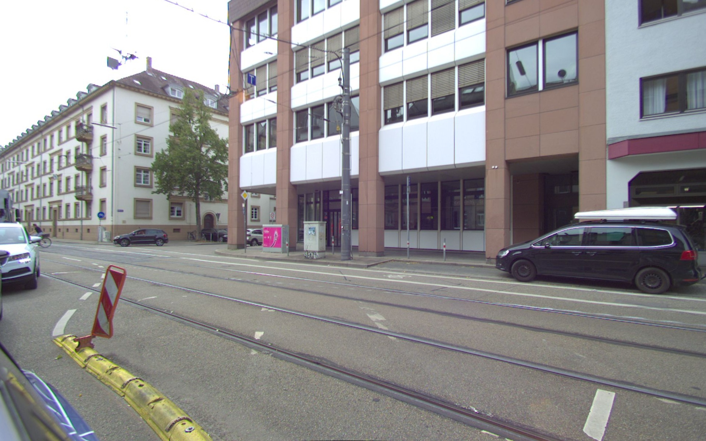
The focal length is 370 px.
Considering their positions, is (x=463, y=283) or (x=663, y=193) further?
(x=663, y=193)

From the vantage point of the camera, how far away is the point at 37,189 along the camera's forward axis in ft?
179

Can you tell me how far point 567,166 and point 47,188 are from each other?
202 feet

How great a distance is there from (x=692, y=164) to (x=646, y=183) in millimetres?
4043

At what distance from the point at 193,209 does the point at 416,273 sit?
3530 cm

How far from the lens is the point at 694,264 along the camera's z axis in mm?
8324

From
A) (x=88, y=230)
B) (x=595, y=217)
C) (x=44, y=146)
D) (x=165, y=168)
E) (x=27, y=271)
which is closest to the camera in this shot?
(x=27, y=271)

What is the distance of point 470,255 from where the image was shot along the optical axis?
56.5 feet

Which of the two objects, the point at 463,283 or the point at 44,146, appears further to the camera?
the point at 44,146

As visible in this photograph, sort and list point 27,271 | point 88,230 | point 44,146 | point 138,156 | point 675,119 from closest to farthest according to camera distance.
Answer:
1. point 27,271
2. point 675,119
3. point 138,156
4. point 88,230
5. point 44,146

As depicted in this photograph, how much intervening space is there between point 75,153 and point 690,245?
53740 mm

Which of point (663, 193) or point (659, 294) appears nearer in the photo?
point (659, 294)

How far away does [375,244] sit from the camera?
1680 centimetres

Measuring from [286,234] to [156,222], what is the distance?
25093mm

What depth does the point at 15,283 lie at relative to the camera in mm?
8185

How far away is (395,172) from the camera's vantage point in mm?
16434

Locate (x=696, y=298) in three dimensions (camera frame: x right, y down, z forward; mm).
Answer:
(7712, 1700, 8100)

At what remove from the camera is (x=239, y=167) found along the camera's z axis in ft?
77.8

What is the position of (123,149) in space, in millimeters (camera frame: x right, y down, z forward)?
(-22135, -6768, 36277)

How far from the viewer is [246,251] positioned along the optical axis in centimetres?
2254

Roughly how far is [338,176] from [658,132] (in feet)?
40.1

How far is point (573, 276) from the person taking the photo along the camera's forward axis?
987 centimetres

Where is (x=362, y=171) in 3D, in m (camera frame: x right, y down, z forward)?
(0.70, -2.22, 17.35)
